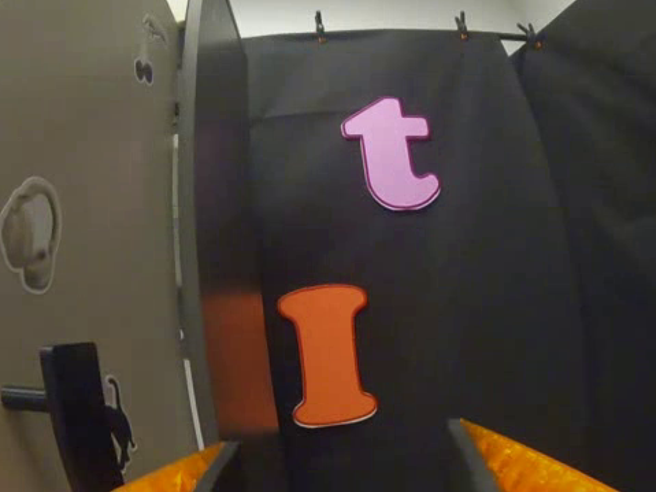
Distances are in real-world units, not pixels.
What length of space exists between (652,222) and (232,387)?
76.9 cm

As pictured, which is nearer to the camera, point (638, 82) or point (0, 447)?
point (0, 447)

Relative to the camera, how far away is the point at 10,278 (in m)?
0.16

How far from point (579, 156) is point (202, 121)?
78.7 cm

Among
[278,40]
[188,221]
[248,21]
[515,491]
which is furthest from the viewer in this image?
[248,21]

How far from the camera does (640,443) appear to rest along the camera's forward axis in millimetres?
610

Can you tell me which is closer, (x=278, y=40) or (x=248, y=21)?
(x=278, y=40)

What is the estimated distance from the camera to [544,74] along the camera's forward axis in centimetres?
90.1

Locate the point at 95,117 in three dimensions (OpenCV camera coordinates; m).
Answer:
(-0.155, -0.097, 0.250)

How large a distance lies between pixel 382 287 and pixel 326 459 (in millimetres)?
408

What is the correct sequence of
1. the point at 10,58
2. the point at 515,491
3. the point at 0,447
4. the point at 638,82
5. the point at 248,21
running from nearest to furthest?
the point at 515,491
the point at 0,447
the point at 10,58
the point at 638,82
the point at 248,21

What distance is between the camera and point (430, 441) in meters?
0.77

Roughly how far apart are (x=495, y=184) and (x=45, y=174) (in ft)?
2.78

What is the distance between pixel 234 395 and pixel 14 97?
365 millimetres

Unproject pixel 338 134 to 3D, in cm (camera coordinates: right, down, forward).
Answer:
(2.3, -26.6, 89.8)

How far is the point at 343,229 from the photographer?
85.8 cm

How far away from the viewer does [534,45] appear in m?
0.93

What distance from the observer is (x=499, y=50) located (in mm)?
960

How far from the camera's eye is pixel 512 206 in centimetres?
85.9

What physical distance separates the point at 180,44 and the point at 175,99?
89 mm

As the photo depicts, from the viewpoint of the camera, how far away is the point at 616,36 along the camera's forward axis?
26.56 inches

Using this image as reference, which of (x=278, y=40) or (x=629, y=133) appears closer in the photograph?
(x=629, y=133)

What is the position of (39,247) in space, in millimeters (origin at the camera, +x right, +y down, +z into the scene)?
(-147, 0, 188)
